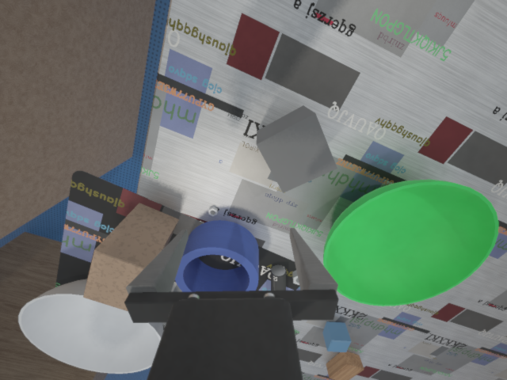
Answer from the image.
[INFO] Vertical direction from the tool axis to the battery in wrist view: down
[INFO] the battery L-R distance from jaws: right: 4.4 cm
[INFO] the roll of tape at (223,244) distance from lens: 23.0 cm
